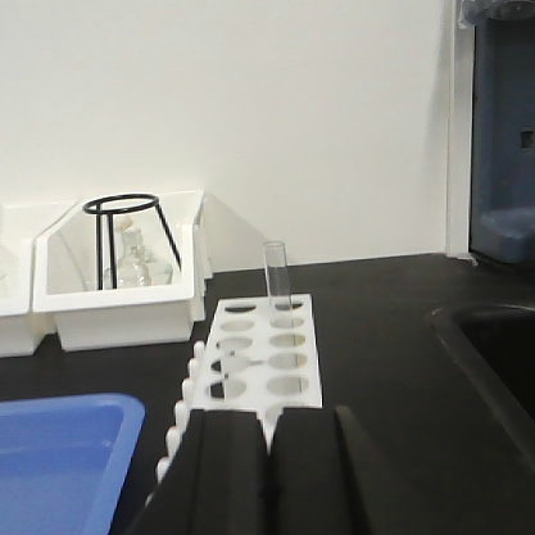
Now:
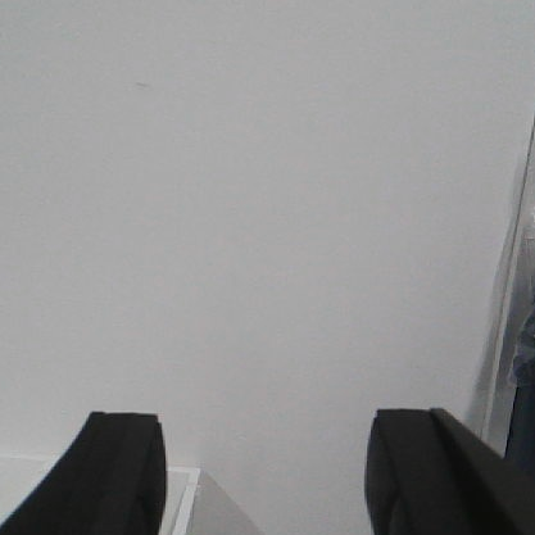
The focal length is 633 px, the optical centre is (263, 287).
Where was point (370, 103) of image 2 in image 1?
out of view
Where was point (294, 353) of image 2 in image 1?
[268, 60]
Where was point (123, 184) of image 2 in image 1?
out of view
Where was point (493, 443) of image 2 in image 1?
[460, 111]
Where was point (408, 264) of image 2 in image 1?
out of view
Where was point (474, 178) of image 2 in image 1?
out of view
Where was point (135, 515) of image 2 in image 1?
on the gripper
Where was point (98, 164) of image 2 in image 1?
out of view
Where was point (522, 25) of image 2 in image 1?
out of view
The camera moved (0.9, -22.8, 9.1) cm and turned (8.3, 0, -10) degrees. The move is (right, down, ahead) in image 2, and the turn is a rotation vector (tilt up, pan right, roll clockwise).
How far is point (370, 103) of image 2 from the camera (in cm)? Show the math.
Same point in image 1: out of view, so can't triangulate
Depth by eye ≈ 64.3 cm
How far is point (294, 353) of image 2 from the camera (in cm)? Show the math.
Same point in image 1: (268, 60)
Lens distortion: small
Without the rotation = (268, 60) rotated by (-8.3, 0, 10) degrees = (298, 163)
Shift in y = 163 - 353 = -190 px
Pixels from centre = 163 - 287 = -124 px
Depth = (focal length * move down - pixels from centre * move ahead) / shift = (633 * (-22.8) - (-124) * 9.1) / (-190) = (-14432.4 - (-1128.4)) / (-190) = -13304 / (-190) = 70.0 cm
